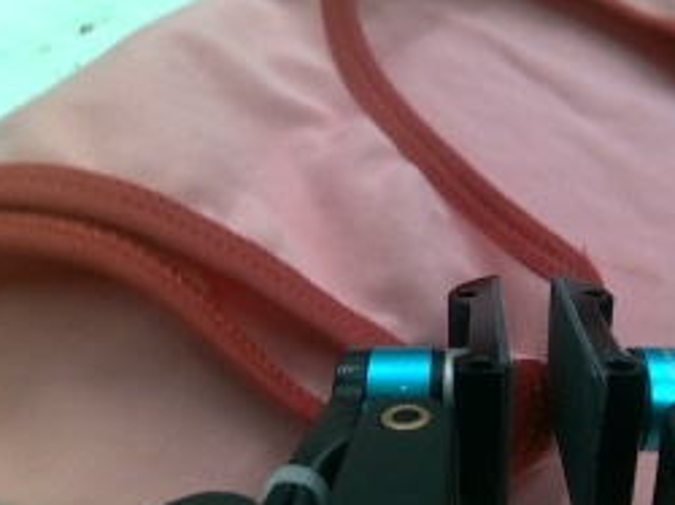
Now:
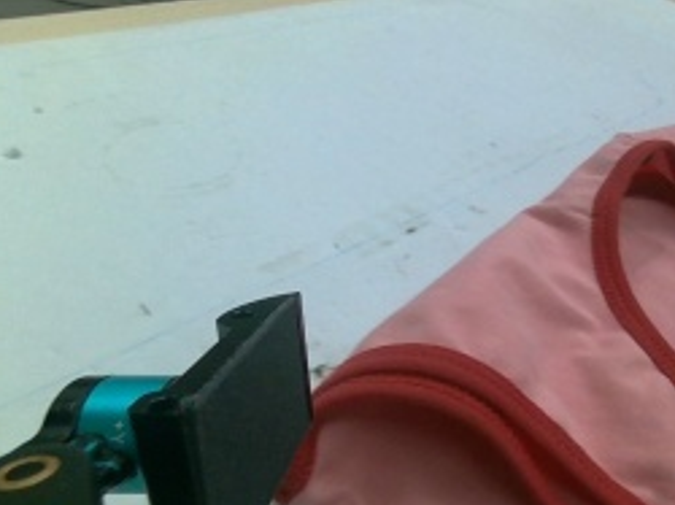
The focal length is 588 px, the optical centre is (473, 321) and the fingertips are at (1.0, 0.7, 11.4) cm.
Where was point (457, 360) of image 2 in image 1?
[63, 178]
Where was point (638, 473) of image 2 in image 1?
[378, 297]
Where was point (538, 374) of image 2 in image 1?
[240, 188]
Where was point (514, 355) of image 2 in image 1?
[179, 160]
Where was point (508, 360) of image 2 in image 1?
[165, 167]
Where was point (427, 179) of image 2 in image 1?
out of view
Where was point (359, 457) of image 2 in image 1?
out of view
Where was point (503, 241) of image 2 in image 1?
[186, 16]
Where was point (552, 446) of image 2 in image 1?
[246, 276]
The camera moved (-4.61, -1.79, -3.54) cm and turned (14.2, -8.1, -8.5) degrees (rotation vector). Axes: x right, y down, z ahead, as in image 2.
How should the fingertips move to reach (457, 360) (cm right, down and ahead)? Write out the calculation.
In image 1: (63, 178)
Lens distortion: small
Without the rotation = (63, 178) rotated by (-14.2, 8.1, 8.5) degrees = (200, 285)
Parallax in x = 200 - 457 = -257 px
Pixels from centre = 200 - 473 = -273 px
Depth = (focal length × move right - pixels from centre × move ahead) / parallax = (588 × (-4.61) - (-273) × (-3.54)) / (-257) = (-2710.68 - 966.42) / (-257) = -3677.1 / (-257) = 14.3 cm
Right of the camera = (x - centre x) × depth / focal length = (457 - 473) × 14.3 / 588 = -0.4 cm
Down from the camera = (y - centre y) × depth / focal length = (360 - 321) × 14.3 / 588 = 0.9 cm
From the fingertips = (right, down, depth) - fingertips = (-0.4, 0.9, 14.3) - (1.0, 0.7, 11.4) = (-1.4, 0.2, 2.9) cm
Between the fingers? no
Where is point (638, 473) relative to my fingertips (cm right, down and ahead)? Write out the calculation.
In image 1: (378, 297)
Lens distortion: small
Without the rotation = (378, 297) rotated by (-14.2, 8.1, 8.5) degrees = (455, 436)
Parallax in x = 455 - 638 = -183 px
Pixels from centre = 455 - 473 = -18 px
Depth = (focal length × move right - pixels from centre × move ahead) / parallax = (588 × (-4.61) - (-18) × (-3.54)) / (-183) = (-2710.68 - 63.72) / (-183) = -2774.4 / (-183) = 15.2 cm
Right of the camera = (x - centre x) × depth / focal length = (638 - 473) × 15.2 / 588 = 4.3 cm
Down from the camera = (y - centre y) × depth / focal length = (473 - 321) × 15.2 / 588 = 3.9 cm
From the fingertips = (right, down, depth) - fingertips = (4.3, 3.9, 15.2) - (1.0, 0.7, 11.4) = (3.3, 3.2, 3.8) cm
Between the fingers? no
